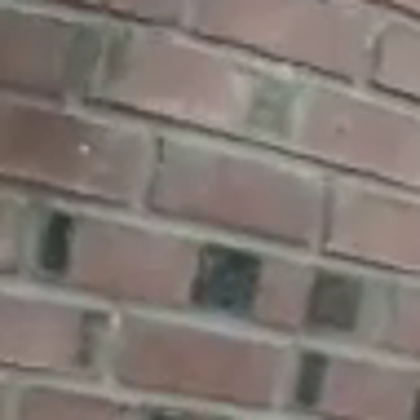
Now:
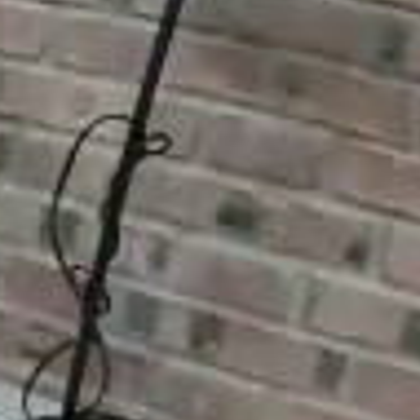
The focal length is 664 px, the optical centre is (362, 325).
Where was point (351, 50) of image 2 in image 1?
out of view
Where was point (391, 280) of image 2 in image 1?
out of view
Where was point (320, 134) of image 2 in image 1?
out of view
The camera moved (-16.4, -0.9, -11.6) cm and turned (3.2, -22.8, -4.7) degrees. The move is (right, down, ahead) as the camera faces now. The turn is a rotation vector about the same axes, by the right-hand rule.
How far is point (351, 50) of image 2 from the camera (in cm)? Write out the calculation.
In image 1: out of view, so can't triangulate
Depth: about 53.7 cm
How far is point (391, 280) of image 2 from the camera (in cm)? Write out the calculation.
In image 1: out of view, so can't triangulate
Depth: about 56.6 cm
